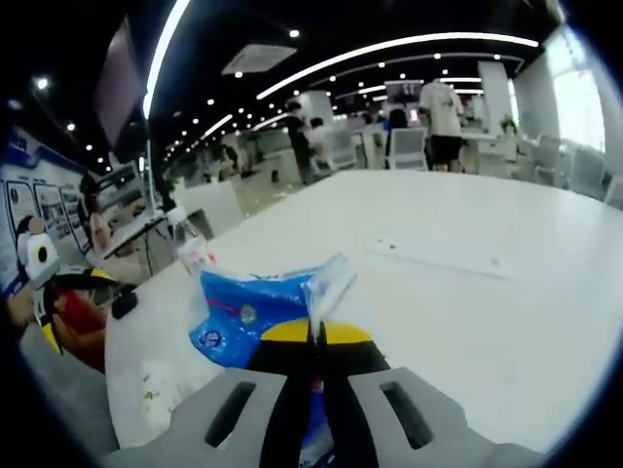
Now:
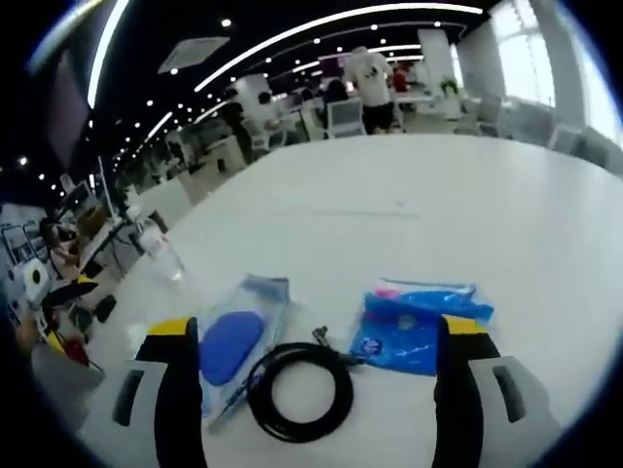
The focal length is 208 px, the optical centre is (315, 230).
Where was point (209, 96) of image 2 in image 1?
[271, 105]
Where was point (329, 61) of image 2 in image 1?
[394, 87]
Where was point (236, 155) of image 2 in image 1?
[291, 169]
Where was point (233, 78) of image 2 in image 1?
[296, 91]
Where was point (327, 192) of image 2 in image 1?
[408, 233]
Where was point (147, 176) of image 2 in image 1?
[198, 173]
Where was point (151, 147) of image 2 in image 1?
[206, 145]
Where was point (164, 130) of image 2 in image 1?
[221, 131]
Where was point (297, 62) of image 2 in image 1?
[360, 85]
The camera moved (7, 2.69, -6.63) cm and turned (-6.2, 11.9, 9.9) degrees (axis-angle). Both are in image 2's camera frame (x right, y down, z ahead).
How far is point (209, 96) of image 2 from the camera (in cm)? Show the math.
Match in image 1: (271, 105)
Lens distortion: too large to triangulate
Depth by eye ~ 400.4 cm
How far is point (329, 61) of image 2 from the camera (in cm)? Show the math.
Match in image 1: (394, 87)
Lens distortion: too large to triangulate
Depth by eye ~ 225.9 cm
